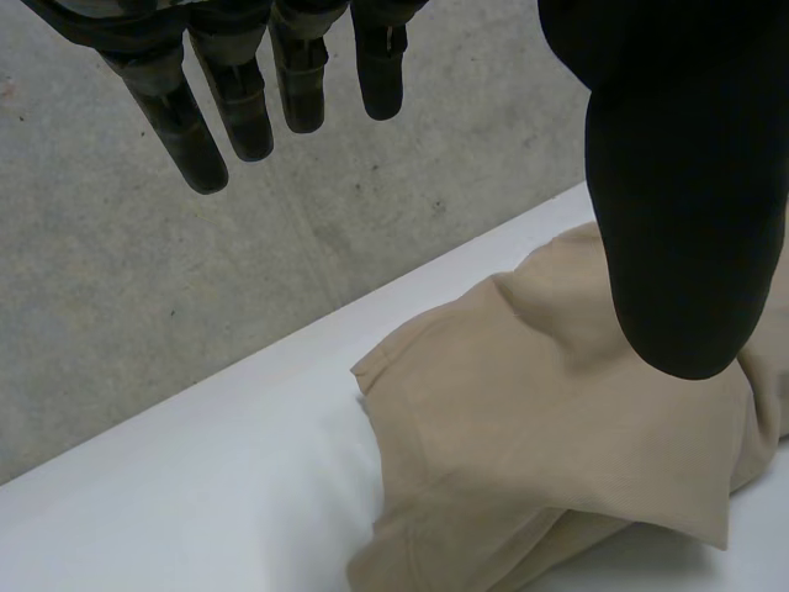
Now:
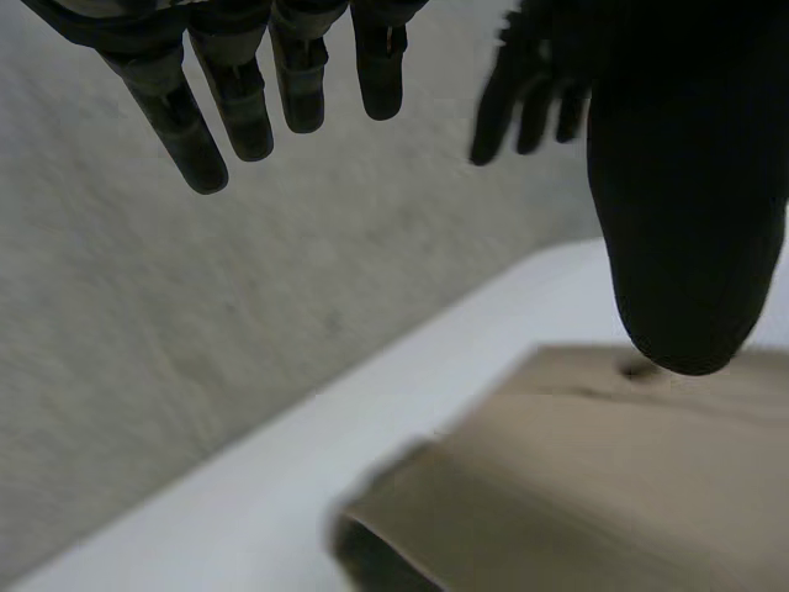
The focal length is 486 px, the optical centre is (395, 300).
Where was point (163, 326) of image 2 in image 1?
[305, 197]
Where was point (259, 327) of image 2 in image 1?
[378, 204]
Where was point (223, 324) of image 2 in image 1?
[351, 200]
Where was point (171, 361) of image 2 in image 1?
[311, 227]
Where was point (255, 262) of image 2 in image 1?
[378, 147]
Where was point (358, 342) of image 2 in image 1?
[459, 225]
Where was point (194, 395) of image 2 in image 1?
[326, 256]
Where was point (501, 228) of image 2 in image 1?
hidden
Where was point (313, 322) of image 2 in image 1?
[423, 204]
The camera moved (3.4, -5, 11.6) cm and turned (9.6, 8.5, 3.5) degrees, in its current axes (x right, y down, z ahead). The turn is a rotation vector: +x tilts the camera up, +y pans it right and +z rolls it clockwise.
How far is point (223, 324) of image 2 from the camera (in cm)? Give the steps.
In image 1: (351, 200)
Lens distortion: small
Corrected for the turn = (351, 200) rotated by (-9.6, -8.5, -3.5) degrees = (275, 287)
Shift in x = 275 − 223 = 52 px
Pixels from centre = 275 − 395 = -120 px
Depth = (focal length × move right − pixels from centre × move ahead) / shift = (486 × 3.4 − (-120) × 11.6) / 52 = (1652.4 − (-1392)) / 52 = 3044.4 / 52 = 58.5 cm
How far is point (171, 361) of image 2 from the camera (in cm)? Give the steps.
In image 1: (311, 227)
Lens distortion: small
Corrected for the turn = (311, 227) rotated by (-9.6, -8.5, -3.5) degrees = (233, 316)
Shift in x = 233 − 171 = 62 px
Pixels from centre = 233 − 395 = -162 px
Depth = (focal length × move right − pixels from centre × move ahead) / shift = (486 × 3.4 − (-162) × 11.6) / 62 = (1652.4 − (-1879.2)) / 62 = 3531.6 / 62 = 57.0 cm
